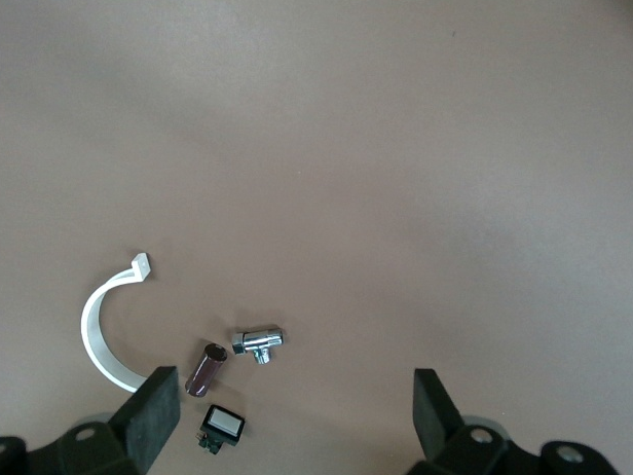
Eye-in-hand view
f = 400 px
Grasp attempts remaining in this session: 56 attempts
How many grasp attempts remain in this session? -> 56 attempts
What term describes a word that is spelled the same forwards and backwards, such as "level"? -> Such a word is called a palindrome.
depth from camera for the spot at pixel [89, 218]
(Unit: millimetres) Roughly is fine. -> ~449 millimetres
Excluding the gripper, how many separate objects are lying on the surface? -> There are four separate objects lying on the surface.
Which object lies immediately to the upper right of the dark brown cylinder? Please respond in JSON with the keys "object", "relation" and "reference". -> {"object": "shiny silver T-shaped fitting", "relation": "next to, at the upper right of", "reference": "dark brown cylinder"}
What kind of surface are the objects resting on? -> The objects are resting on a smooth, plain, greyish-brown surface.
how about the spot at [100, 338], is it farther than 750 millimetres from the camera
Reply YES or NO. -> NO
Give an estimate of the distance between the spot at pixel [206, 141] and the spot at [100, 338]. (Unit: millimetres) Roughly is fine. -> ~280 millimetres
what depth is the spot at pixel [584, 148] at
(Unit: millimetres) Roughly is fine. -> ~405 millimetres
